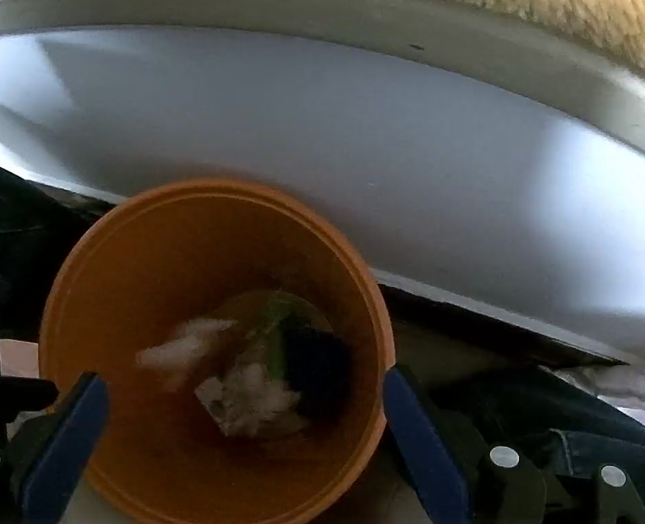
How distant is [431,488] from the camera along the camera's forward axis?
82 millimetres

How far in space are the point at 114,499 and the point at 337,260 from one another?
0.216 m

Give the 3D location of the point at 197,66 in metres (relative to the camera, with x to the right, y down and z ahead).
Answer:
(-0.051, -0.085, 0.161)

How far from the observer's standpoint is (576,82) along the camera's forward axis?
0.259 feet

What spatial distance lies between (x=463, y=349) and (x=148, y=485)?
1.191 feet

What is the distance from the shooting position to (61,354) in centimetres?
26.1

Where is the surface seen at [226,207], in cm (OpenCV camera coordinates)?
(-6.6, -3.8, 28.7)

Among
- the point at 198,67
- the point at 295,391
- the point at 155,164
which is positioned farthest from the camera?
the point at 295,391

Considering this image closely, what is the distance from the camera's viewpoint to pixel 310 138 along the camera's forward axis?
20.5 centimetres

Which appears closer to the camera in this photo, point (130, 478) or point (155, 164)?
point (130, 478)

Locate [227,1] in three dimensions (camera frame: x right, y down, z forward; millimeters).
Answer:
(-21, -66, 89)

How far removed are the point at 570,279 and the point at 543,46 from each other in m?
0.242

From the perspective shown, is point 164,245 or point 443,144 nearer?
point 443,144

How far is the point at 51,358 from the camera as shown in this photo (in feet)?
0.825

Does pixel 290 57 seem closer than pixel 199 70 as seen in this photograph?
Yes

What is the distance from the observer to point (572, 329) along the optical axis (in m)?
0.375

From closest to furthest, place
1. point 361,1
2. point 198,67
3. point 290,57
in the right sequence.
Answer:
point 361,1, point 290,57, point 198,67

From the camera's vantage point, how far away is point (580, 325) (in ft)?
1.151

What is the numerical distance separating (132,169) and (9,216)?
11.8 centimetres

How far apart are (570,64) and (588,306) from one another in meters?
0.294

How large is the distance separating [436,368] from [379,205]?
0.899 feet

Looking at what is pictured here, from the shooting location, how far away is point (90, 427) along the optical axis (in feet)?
0.282

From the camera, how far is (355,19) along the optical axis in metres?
0.088
